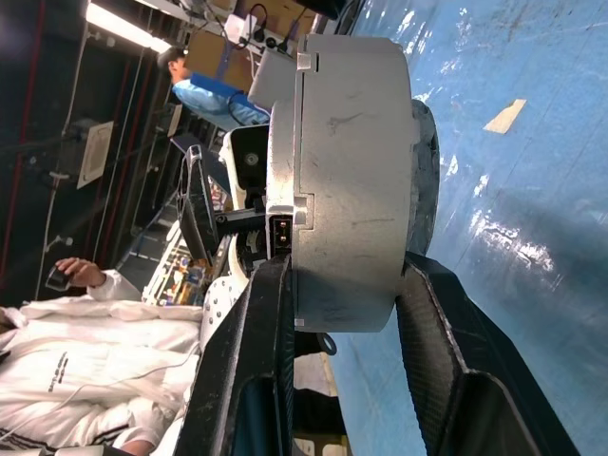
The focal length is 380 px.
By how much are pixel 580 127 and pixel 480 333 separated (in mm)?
188

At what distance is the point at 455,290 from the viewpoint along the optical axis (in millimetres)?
73

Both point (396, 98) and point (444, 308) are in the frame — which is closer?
point (444, 308)

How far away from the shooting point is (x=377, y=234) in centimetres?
8.5

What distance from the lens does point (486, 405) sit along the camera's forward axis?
6.0 cm

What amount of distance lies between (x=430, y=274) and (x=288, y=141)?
4.8cm

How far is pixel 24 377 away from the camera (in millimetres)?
934

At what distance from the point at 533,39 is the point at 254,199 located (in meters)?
0.221

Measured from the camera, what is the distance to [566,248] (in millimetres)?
181

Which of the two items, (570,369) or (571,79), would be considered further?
(571,79)

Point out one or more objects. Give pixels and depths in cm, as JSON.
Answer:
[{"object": "motor housing", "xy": [348, 171], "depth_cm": 8.6}]

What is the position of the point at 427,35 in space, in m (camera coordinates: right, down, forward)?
(0.145, -0.225, 0.429)

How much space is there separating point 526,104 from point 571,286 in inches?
4.98

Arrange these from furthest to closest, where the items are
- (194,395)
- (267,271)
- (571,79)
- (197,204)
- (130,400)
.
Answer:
(130,400) → (571,79) → (197,204) → (267,271) → (194,395)

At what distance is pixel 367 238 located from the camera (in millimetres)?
85

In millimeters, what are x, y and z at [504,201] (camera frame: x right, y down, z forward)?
(127, -17, 233)

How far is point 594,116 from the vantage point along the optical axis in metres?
0.189

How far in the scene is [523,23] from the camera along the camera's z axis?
0.267 meters
